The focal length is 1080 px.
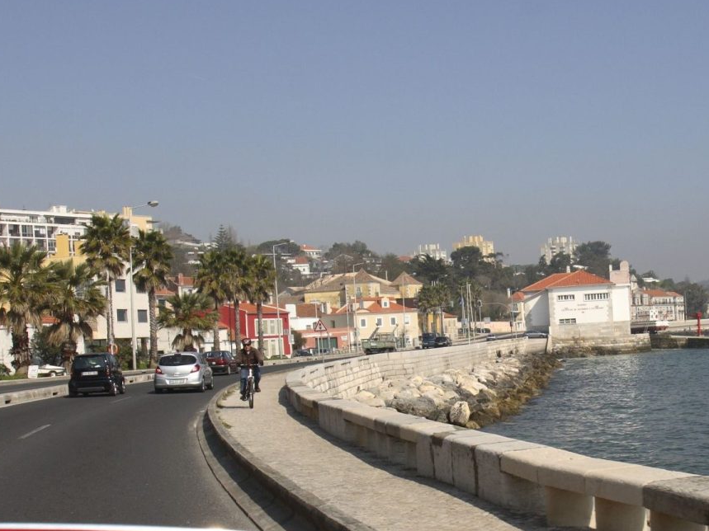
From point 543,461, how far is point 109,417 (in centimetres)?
1875

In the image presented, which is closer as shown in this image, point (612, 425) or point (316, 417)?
point (316, 417)

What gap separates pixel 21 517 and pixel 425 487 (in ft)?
13.7

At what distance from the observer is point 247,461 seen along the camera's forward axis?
14859mm

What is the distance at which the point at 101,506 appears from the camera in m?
12.1

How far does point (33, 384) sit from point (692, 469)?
31142mm

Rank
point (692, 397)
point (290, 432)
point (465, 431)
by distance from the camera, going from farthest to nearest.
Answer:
1. point (692, 397)
2. point (290, 432)
3. point (465, 431)

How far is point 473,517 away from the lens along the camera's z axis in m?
9.62

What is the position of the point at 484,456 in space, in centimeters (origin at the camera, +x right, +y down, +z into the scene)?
(126, 188, 1047)

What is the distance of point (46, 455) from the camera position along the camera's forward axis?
17.7 m

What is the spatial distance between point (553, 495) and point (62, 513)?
5462 mm

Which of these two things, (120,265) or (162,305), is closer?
(120,265)

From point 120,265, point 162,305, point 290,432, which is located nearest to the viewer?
point 290,432

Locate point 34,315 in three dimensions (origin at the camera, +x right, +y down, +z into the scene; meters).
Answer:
(-16.92, 2.83, 61.26)

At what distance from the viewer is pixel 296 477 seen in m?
12.8

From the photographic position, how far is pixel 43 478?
14732mm

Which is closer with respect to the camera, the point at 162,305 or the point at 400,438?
the point at 400,438

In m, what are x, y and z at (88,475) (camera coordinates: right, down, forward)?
(-3.51, 2.84, 14.99)

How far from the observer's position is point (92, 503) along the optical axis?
12423mm

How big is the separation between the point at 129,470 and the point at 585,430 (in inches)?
933

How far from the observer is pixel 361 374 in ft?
151

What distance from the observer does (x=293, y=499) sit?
11227 millimetres

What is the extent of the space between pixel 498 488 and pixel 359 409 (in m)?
6.85
